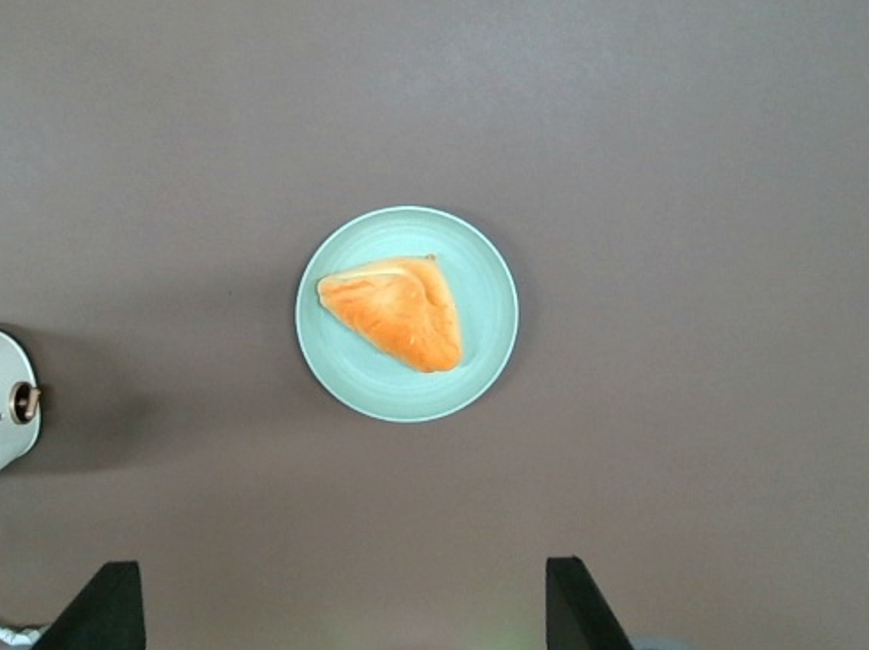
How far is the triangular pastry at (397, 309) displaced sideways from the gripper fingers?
right by 1.0 centimetres
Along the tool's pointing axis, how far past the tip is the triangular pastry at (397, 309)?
44.3 centimetres
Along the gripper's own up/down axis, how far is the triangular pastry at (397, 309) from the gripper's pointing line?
up by 0.5 centimetres
